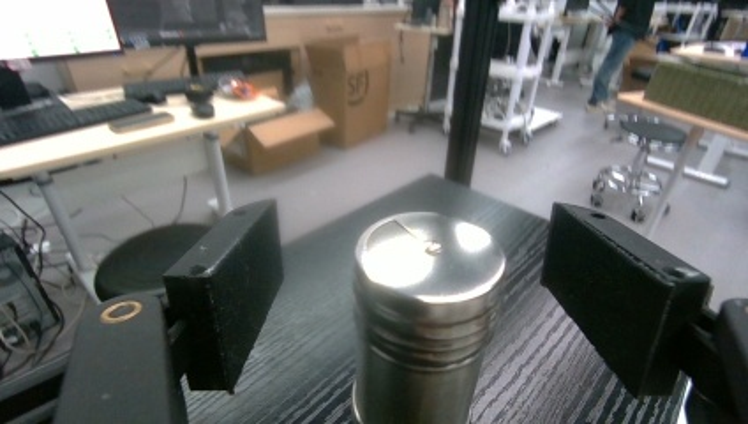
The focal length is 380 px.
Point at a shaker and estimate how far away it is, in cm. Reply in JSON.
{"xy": [429, 313], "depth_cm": 8.9}
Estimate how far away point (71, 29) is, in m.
1.110
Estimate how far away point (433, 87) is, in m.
3.212
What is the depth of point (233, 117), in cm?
118.1
